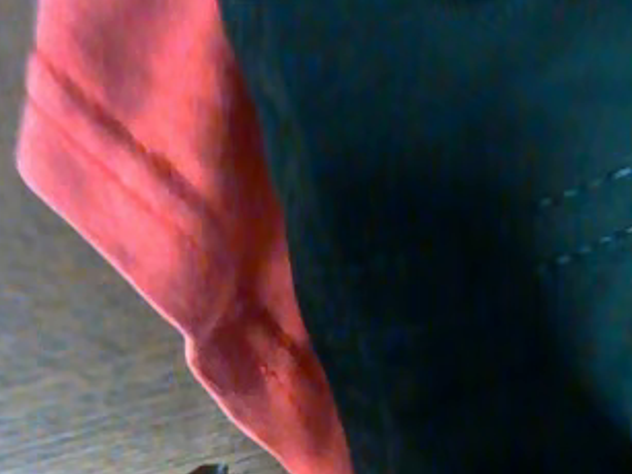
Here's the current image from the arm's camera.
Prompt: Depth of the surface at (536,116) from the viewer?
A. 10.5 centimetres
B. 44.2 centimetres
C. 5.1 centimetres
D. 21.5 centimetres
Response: A.

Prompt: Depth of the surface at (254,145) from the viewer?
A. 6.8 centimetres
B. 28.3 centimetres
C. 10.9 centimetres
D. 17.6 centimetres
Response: C.

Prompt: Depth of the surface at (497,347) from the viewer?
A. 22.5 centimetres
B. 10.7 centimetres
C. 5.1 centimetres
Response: B.

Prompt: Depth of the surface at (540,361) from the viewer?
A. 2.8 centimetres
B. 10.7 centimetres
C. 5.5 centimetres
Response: B.

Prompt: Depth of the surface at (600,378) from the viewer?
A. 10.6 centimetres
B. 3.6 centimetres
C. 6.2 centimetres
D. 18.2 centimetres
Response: A.

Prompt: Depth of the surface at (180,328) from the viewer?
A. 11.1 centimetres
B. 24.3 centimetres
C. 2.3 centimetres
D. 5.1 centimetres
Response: A.

